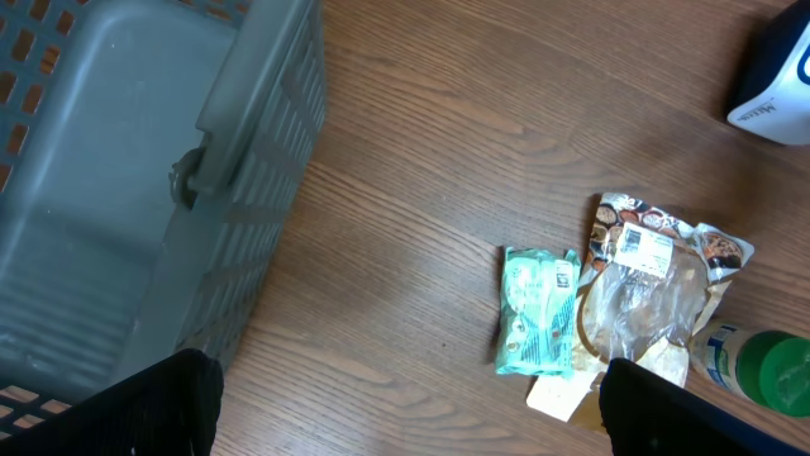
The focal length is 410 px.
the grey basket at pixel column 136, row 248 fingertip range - 37.3 centimeters
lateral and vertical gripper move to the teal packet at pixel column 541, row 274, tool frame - 12.8 centimeters right, 13.7 centimeters down
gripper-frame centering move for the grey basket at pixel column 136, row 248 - 24.8 centimeters left, 10.8 centimeters down
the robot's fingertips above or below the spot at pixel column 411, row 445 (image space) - above
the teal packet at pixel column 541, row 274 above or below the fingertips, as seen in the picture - above
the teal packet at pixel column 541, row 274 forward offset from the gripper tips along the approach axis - 26.1 centimeters
